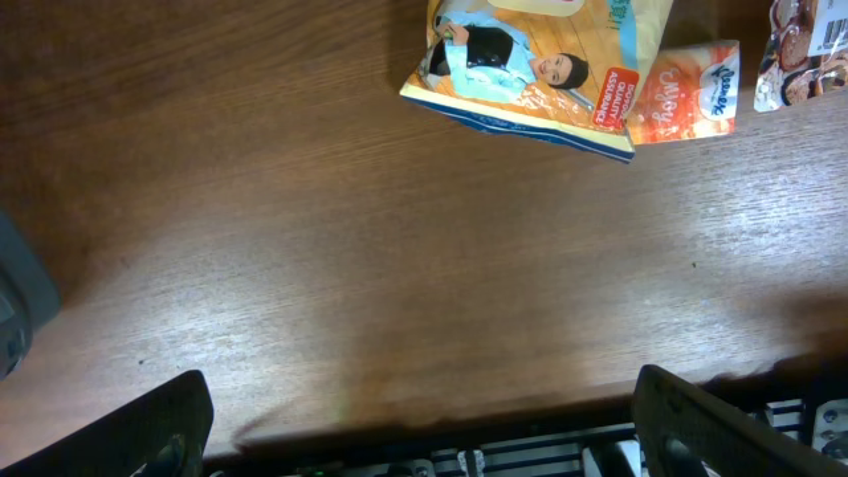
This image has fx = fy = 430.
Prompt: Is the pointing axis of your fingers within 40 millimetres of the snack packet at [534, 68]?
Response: no

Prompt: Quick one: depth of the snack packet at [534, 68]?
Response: The depth is 217 millimetres.

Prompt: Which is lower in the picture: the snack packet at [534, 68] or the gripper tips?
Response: The gripper tips are lower in the picture.

